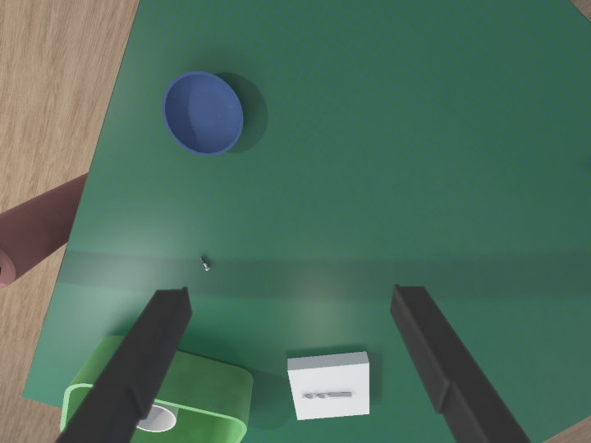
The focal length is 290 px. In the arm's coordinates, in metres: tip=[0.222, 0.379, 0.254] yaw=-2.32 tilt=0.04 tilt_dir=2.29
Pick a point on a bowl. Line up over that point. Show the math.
Bowl: at (202, 113)
Going straight down, the gripper lands at: (291, 138)
Gap right in the image ≈ -0.100 m
Gap up in the image ≈ 0.028 m
Image right, in the arm's axes = (cos(yaw), sin(yaw)) = (cos(-2.32), sin(-2.32)) = (-0.681, -0.732)
Image up, in the arm's axes = (-sin(yaw), cos(yaw)) = (0.732, -0.681)
Move = gap right × image right + gap up × image up = -0.100 × (-0.681, -0.732) + 0.028 × (0.732, -0.681) = (0.089, 0.054) m
Goal = tip + move = (0.222, 0.379) + (0.089, 0.054) = (0.311, 0.433) m
Length of the move = √(0.089² + 0.054²) = 0.104 m
Lined up before the move (within 0.02 m)? 0.104 ≥ 0.02, so no
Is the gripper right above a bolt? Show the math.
Bolt: at (206, 266)
Going straight down, the gripper lands at: (291, 138)
Gap right in the image ≈ -0.124 m
Gap up in the image ≈ -0.181 m
Image right, in the arm's axes = (cos(yaw), sin(yaw)) = (cos(-2.32), sin(-2.32)) = (-0.681, -0.732)
Image up, in the arm's axes = (-sin(yaw), cos(yaw)) = (0.732, -0.681)
Move = gap right × image right + gap up × image up = -0.124 × (-0.681, -0.732) + (-0.181) × (0.732, -0.681) = (-0.048, 0.214) m
Goal = tip + move = (0.222, 0.379) + (-0.048, 0.214) = (0.174, 0.593) m
Length of the move = √((-0.048)² + 0.214²) = 0.219 m
Lined up (within 0.02 m)? 0.219 ≥ 0.02, so no
